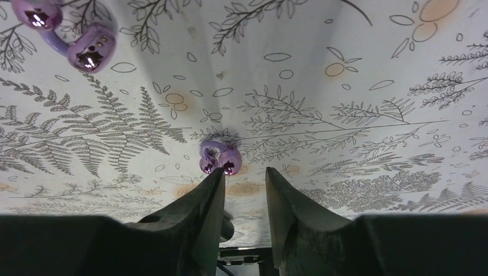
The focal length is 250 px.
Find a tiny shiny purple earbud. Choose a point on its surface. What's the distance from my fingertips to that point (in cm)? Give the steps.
Where the fingertips would meet: pixel (244, 171), depth ≈ 14.9 cm
Tiny shiny purple earbud: pixel (229, 161), depth ≈ 16.2 cm
Ahead = object depth - fingertip depth = 16.2 - 14.9 = 1.3 cm
Right of the fingertips ≈ -1.0 cm
Down from the fingertips ≈ -0.5 cm
Total distance = √(ahead² + right² + down²) = √(1.3² + (-1.0)² + (-0.5)²) = 1.7 cm
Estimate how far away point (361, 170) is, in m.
0.20
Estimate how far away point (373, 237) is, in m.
0.03
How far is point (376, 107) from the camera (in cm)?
13.9
